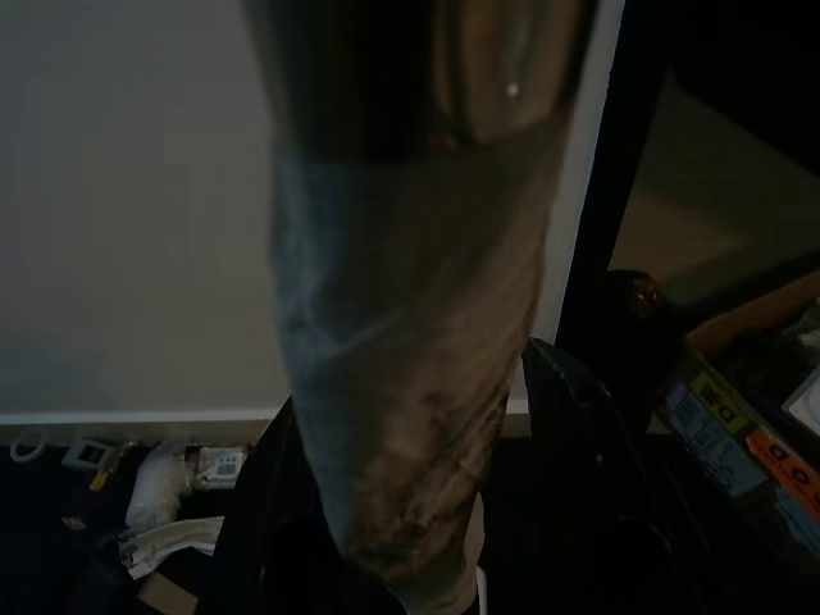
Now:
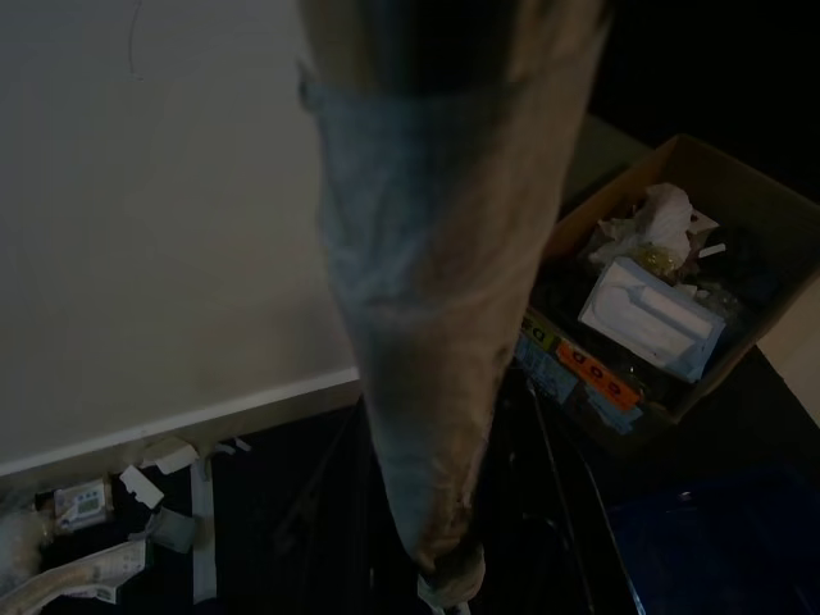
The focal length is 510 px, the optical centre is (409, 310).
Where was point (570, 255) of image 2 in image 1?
[771, 331]
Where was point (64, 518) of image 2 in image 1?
[204, 475]
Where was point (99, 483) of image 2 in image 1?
[239, 451]
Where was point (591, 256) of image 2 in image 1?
[802, 338]
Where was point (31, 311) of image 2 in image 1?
[238, 278]
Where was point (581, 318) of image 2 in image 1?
[787, 408]
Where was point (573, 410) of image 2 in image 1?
[748, 509]
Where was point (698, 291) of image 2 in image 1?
out of view
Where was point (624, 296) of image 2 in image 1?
out of view
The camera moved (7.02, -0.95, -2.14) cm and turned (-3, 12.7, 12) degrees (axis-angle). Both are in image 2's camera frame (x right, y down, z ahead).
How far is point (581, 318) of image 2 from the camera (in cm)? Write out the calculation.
In image 1: (787, 408)
Lens distortion: too large to triangulate
Estimated depth ≈ 62.4 cm
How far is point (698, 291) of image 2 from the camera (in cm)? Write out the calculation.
In image 1: out of view, so can't triangulate
Estimated depth ≈ 69.2 cm
